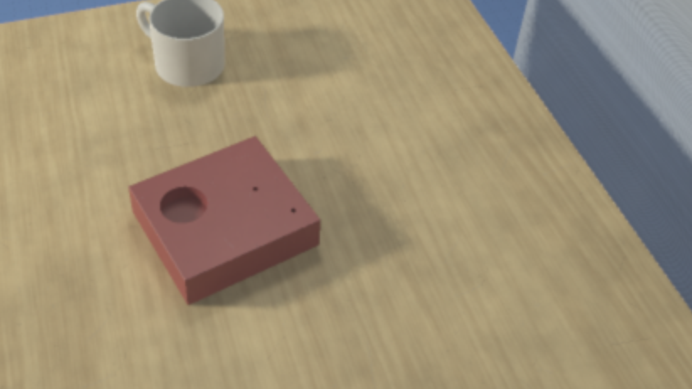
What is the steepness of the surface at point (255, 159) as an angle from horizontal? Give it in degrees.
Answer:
0 deg.
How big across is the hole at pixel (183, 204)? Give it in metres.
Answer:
0.042 m.
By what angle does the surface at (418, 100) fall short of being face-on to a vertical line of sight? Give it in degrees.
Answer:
0 deg.
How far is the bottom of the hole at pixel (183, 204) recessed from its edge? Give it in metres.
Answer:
0.015 m.
